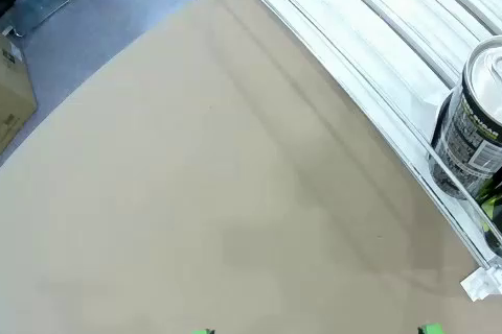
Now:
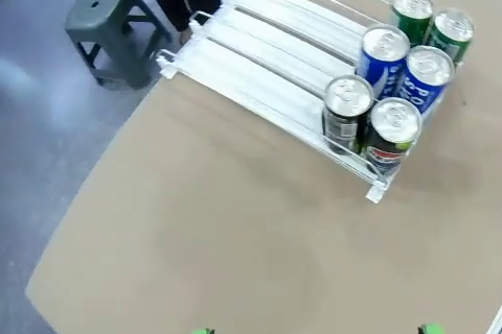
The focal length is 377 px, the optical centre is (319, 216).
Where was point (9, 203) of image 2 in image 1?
[68, 97]
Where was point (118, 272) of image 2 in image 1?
[56, 239]
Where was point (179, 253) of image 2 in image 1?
[133, 249]
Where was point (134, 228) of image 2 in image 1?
[93, 185]
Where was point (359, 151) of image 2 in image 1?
[482, 202]
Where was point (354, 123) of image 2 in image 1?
out of view
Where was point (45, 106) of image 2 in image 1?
[138, 12]
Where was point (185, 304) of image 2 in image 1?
[117, 327]
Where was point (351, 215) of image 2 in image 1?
[424, 305]
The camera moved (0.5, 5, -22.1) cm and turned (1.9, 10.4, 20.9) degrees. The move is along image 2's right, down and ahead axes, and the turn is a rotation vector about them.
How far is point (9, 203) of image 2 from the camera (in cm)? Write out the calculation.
Same point in image 1: (68, 97)
Lens distortion: too large to triangulate
Depth by eye ≈ 139.1 cm
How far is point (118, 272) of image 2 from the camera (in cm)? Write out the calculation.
Same point in image 1: (56, 239)
Lens distortion: too large to triangulate
Depth by eye ≈ 46.8 cm
